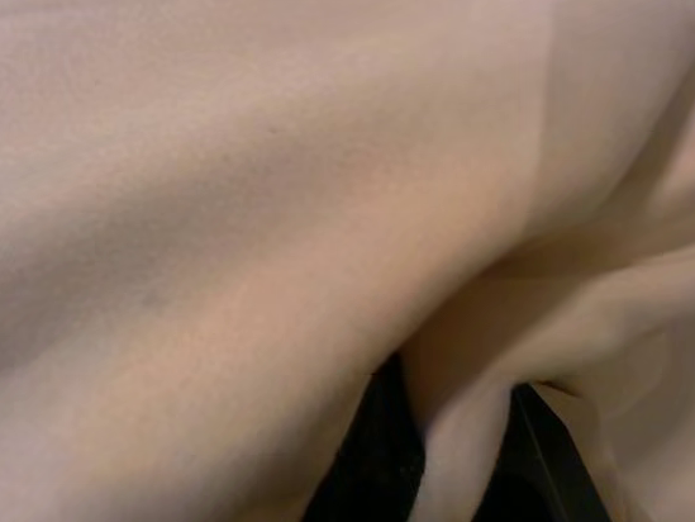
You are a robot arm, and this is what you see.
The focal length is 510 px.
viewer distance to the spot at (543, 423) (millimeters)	68
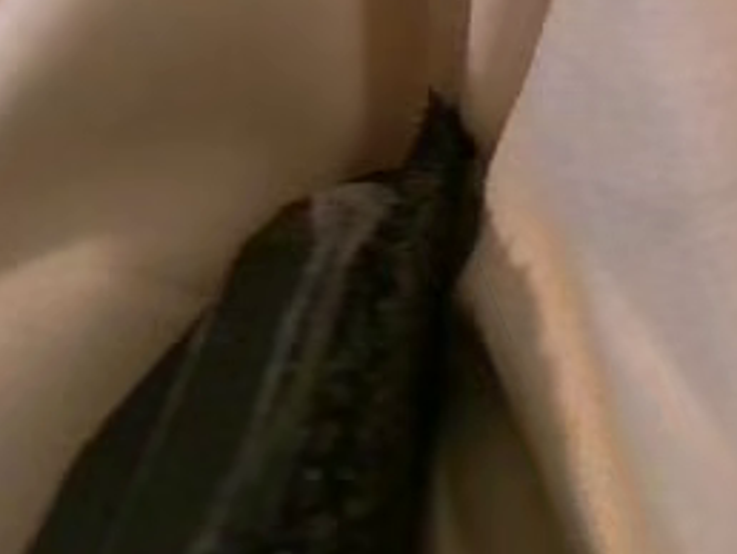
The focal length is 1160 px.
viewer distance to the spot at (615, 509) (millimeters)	70
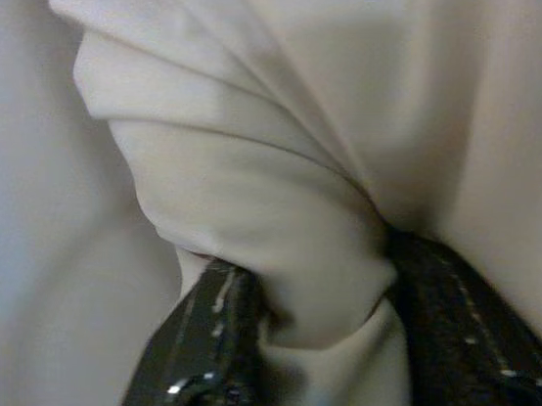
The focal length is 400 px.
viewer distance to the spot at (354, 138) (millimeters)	74
